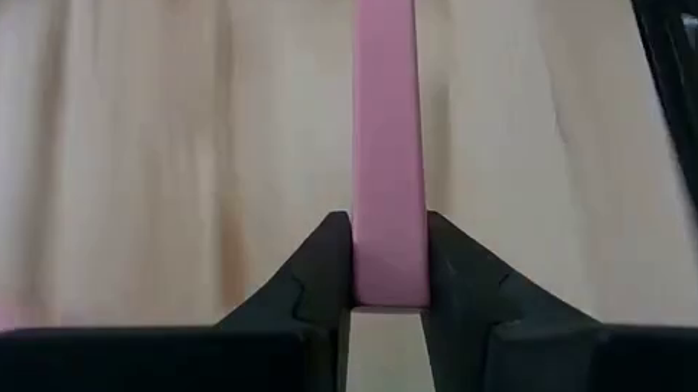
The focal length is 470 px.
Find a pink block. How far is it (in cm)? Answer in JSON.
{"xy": [390, 211], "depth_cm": 9.7}
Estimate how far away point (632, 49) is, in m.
0.24
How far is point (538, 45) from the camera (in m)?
0.25
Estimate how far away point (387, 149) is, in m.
0.10
